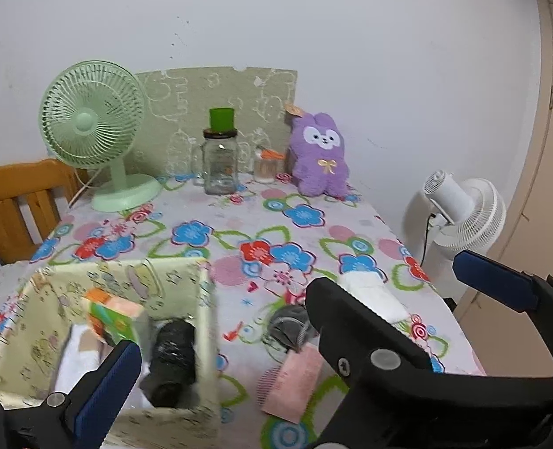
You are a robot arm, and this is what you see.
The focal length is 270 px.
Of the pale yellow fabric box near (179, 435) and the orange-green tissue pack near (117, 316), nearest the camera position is the pale yellow fabric box.
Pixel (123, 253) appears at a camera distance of 38 centimetres.
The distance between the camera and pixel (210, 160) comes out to 54 centimetres.
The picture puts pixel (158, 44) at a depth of 49 centimetres.
